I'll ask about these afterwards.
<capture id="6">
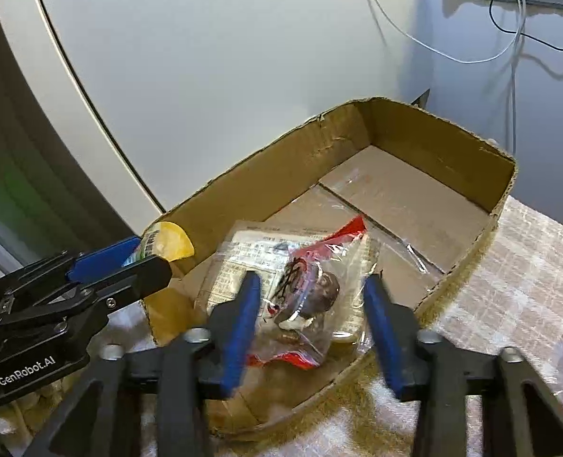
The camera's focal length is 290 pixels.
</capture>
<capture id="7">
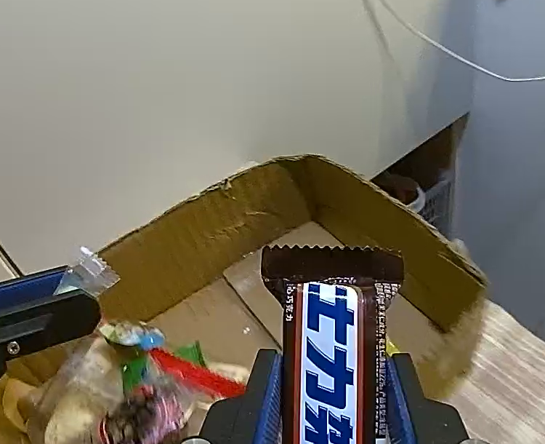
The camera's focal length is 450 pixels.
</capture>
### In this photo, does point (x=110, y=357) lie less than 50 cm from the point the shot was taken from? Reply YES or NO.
YES

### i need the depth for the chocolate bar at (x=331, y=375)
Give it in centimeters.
10.7

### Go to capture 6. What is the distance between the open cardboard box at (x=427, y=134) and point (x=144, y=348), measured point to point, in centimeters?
30.9

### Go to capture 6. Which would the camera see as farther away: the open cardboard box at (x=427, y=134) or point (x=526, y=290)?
open cardboard box at (x=427, y=134)

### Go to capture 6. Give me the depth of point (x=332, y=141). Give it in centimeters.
26.8

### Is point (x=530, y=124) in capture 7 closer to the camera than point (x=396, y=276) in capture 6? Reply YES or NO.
NO

